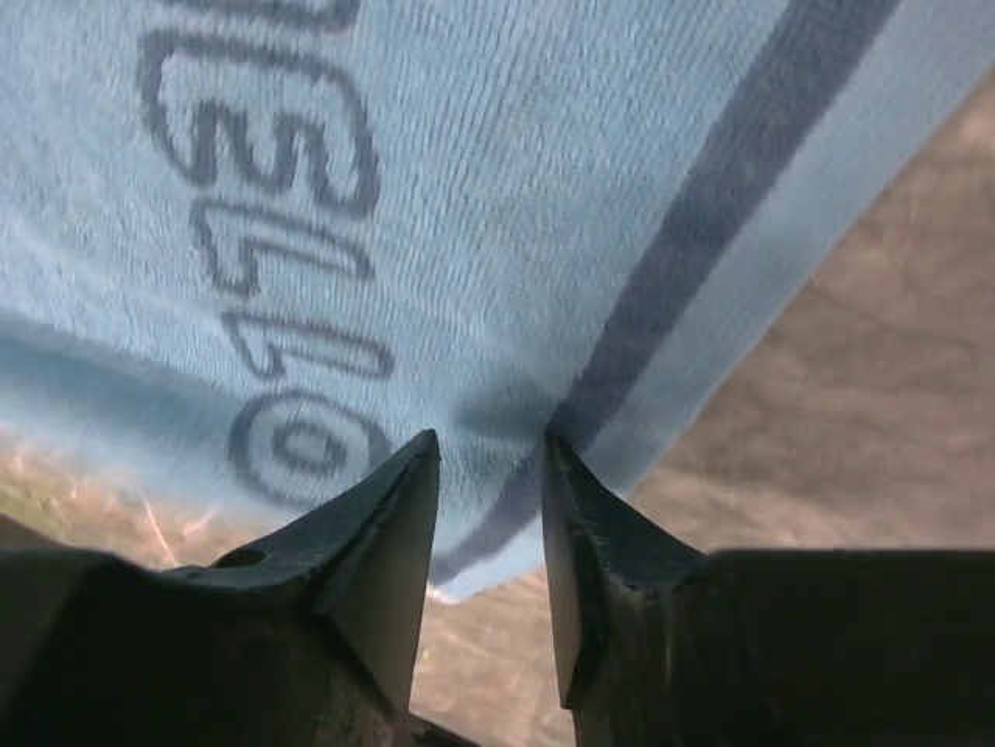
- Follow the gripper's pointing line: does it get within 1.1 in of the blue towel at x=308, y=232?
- No
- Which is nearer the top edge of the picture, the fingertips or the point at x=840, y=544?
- The fingertips
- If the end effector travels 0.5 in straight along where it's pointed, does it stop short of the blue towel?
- Yes
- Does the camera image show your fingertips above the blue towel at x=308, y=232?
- No
